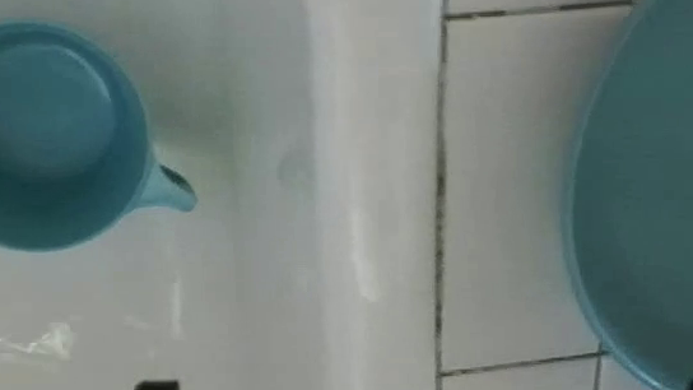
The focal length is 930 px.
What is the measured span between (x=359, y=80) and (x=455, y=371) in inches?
4.03

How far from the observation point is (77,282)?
1.524 feet

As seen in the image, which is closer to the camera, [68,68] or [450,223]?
[450,223]

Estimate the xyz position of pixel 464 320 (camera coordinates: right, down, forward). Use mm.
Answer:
(37, 41, 301)

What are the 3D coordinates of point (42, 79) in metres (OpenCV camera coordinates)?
(-0.140, -0.053, 0.429)

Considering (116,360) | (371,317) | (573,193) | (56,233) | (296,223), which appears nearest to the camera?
(573,193)

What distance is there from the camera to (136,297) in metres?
0.473

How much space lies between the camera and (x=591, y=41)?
283 mm

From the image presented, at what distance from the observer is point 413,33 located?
0.884 ft

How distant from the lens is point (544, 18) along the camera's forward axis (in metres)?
0.277

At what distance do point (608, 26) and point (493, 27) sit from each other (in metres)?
0.034

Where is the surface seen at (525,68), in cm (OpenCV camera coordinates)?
(5.1, -3.6, 28.1)

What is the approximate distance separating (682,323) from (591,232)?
43mm

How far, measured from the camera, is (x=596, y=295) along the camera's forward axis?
266 millimetres

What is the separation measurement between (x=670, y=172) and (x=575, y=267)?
51 millimetres

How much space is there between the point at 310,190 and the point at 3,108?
0.203 m

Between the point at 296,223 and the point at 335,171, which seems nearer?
the point at 335,171

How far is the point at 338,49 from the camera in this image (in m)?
0.270

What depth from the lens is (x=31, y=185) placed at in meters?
0.429

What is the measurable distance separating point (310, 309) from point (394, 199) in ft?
0.177

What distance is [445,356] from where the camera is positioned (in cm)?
30.4

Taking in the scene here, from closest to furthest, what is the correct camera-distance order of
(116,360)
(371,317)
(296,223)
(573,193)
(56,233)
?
1. (573,193)
2. (371,317)
3. (296,223)
4. (56,233)
5. (116,360)

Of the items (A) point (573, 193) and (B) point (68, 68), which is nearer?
(A) point (573, 193)
